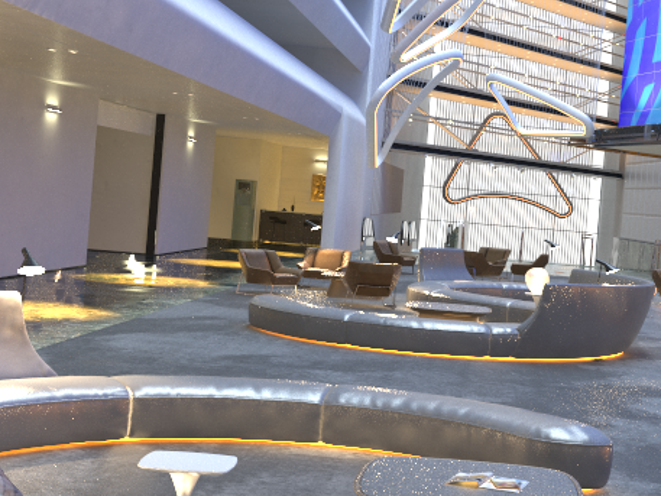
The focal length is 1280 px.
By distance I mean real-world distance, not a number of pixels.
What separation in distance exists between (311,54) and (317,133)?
8783 millimetres

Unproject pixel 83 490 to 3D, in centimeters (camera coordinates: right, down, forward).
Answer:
(-144, 142, 781)

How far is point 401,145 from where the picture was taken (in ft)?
163

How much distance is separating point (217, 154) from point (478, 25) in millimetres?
14474

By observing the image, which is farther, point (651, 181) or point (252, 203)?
point (651, 181)

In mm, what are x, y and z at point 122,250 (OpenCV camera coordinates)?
(-5011, 57, 32049)

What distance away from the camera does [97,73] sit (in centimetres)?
2080

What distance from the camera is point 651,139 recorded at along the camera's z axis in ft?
126

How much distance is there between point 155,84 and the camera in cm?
2224

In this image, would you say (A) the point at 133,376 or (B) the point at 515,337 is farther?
(B) the point at 515,337

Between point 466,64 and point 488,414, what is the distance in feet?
147

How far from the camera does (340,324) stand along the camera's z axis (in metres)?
15.6

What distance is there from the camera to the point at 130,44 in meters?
16.8

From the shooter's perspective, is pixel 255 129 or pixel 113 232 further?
pixel 255 129

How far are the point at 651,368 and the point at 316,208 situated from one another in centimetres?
3318

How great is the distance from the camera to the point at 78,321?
16.6m

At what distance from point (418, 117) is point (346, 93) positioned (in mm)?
7332

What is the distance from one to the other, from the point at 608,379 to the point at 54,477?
7820 millimetres

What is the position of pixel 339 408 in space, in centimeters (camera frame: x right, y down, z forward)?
(7, 116, 935)

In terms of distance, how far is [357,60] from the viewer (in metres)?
41.4

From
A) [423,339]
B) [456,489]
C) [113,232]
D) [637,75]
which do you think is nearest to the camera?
[456,489]

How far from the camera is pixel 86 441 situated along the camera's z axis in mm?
9031

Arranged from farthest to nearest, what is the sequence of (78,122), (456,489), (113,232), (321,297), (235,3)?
(235,3), (113,232), (78,122), (321,297), (456,489)
